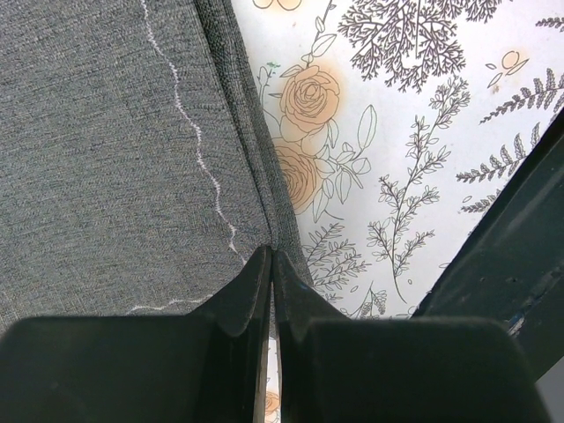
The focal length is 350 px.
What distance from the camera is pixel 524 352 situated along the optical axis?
0.797 feet

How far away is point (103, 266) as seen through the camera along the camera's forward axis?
0.595ft

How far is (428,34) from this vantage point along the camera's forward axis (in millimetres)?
145

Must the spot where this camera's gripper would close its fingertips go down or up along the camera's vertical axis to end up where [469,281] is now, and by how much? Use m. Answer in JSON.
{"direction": "down", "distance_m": 0.023}

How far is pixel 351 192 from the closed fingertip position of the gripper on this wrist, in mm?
57

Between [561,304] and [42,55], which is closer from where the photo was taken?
[42,55]

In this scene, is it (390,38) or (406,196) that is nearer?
(390,38)

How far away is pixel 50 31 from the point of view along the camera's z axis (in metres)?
0.132

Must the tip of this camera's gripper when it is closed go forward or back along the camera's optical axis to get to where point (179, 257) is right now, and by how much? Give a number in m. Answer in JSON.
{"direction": "forward", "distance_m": 0.029}

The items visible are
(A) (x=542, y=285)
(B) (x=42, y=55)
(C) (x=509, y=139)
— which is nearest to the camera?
(B) (x=42, y=55)

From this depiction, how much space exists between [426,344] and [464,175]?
0.170 metres

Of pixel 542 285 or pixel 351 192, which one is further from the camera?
pixel 542 285

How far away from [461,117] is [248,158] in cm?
10.2

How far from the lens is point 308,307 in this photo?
0.274 feet

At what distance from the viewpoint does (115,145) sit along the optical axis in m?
0.153

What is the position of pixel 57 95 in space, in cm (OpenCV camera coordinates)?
(-9.1, -5.0, 14.2)

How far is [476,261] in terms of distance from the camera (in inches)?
7.98

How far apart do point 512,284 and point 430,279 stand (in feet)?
0.180

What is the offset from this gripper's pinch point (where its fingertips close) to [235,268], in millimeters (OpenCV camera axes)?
(-19, 10, 31)

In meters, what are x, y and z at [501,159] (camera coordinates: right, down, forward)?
(0.115, -0.028, 0.173)

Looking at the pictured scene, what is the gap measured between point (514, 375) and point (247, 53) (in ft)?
0.473

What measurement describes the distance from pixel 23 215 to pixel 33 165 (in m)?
0.029

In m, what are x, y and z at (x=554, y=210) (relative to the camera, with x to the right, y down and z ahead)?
(0.155, -0.002, 0.189)

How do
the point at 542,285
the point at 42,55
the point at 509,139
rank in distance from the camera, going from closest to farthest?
the point at 42,55
the point at 509,139
the point at 542,285

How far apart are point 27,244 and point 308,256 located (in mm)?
146

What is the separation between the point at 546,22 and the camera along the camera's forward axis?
0.145m

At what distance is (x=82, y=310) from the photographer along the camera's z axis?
0.642 feet
